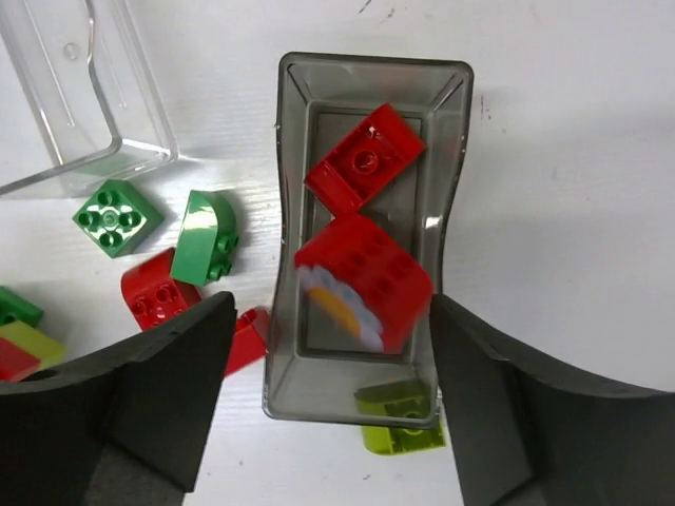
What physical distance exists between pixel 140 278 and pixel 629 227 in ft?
0.91

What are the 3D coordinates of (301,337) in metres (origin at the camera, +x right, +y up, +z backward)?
(-0.027, -0.052, -0.247)

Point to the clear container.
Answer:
(74, 95)

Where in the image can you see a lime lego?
[406, 434]

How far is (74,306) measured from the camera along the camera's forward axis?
0.25 metres

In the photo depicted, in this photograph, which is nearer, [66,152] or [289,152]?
[289,152]

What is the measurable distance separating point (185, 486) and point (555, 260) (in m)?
0.22

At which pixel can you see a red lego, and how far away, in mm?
(364, 158), 211 mm

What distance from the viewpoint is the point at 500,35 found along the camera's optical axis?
0.737ft

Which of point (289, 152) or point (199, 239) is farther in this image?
point (199, 239)

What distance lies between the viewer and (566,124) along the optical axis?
0.23 m

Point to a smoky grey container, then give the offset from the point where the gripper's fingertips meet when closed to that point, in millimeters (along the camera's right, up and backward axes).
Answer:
(374,62), offset (17, 96, -21)

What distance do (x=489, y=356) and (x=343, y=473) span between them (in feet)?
0.68

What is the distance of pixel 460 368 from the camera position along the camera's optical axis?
0.364 ft

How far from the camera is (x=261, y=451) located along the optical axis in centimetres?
25.8

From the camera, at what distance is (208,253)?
212 millimetres

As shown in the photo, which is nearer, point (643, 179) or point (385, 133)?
point (385, 133)

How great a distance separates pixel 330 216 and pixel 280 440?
142 mm

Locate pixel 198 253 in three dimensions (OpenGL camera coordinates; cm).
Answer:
(-7.6, -0.2, -21.2)

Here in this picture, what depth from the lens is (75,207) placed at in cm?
24.4

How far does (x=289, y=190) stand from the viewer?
0.20 m
